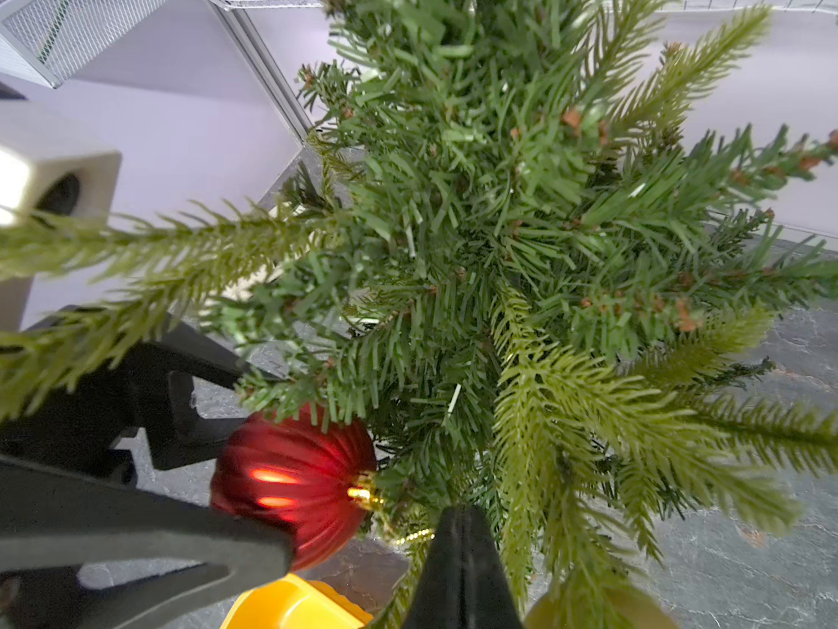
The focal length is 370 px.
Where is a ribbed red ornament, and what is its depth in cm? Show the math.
Position in the image: (291, 473)
Edges: (240, 427), (360, 524)
Size in pixels = √((360 − 240)² + (524 − 427)²) = 154 px
Physical size ≈ 5.2 cm
Depth = focal length × physical size ÷ size in pixels = 370 × 5.2 ÷ 154 = 12.5 cm
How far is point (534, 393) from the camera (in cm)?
12.8
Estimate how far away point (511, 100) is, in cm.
9.4
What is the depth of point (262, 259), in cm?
9.6
